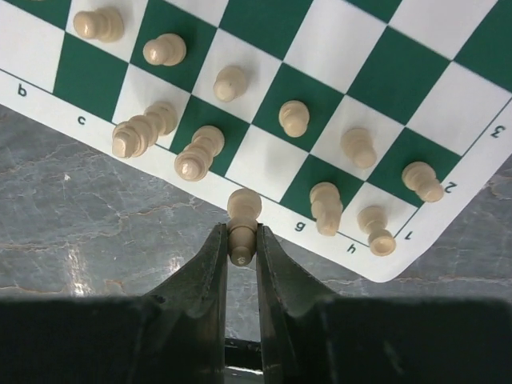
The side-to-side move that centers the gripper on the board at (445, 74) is 4 inches right.
